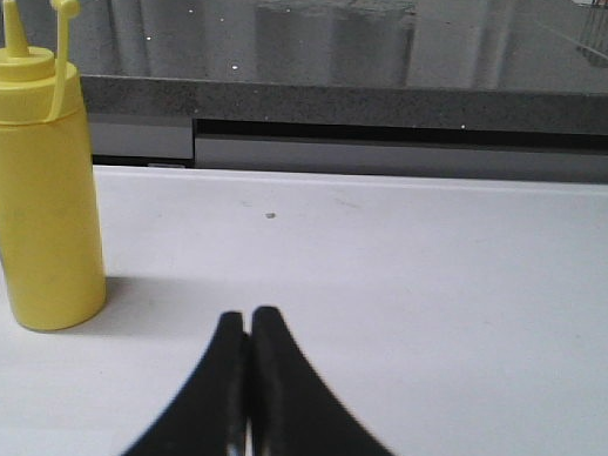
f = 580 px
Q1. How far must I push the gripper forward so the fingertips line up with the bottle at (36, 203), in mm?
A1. 207

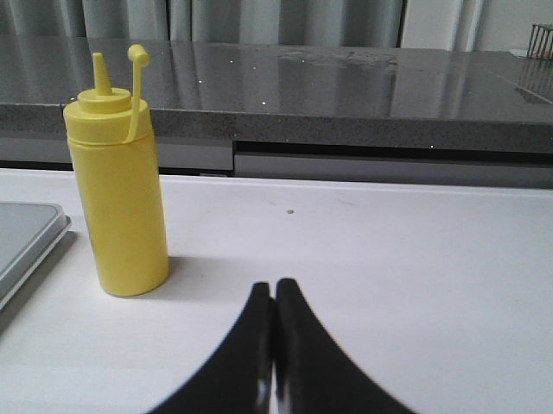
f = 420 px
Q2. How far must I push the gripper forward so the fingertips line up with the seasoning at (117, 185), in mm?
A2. 205

